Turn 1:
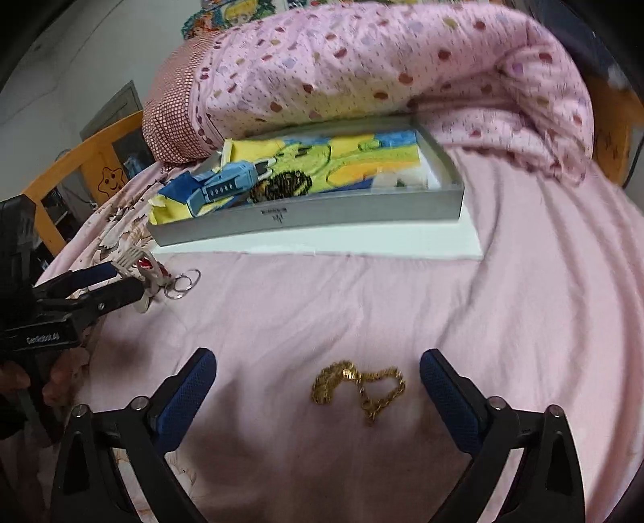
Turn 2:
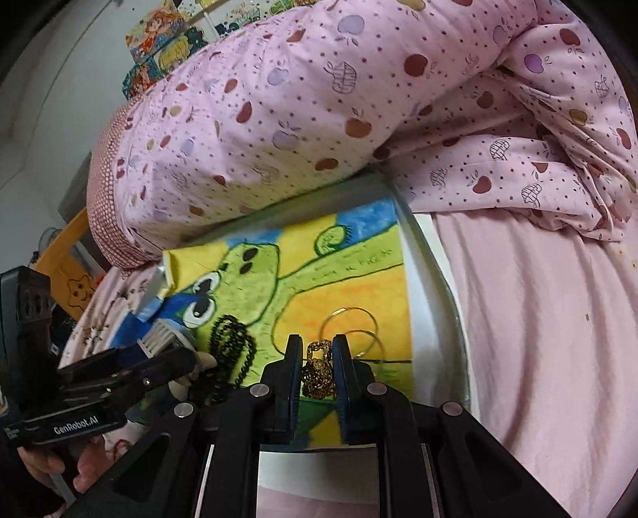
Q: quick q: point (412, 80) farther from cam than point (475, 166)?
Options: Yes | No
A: No
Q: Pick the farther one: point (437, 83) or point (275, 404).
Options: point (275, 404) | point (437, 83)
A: point (437, 83)
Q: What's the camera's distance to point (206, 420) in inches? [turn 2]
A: 2 inches.
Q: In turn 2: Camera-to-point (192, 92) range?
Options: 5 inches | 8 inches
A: 8 inches
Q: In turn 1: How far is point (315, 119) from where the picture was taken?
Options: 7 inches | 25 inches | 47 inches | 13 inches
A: 13 inches
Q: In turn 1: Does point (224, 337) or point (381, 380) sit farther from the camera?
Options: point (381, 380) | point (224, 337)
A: point (224, 337)
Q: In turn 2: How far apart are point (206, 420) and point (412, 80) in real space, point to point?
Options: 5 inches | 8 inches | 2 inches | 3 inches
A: 8 inches
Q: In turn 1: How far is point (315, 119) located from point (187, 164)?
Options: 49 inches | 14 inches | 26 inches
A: 14 inches
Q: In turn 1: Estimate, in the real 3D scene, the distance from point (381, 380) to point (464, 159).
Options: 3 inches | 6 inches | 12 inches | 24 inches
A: 12 inches
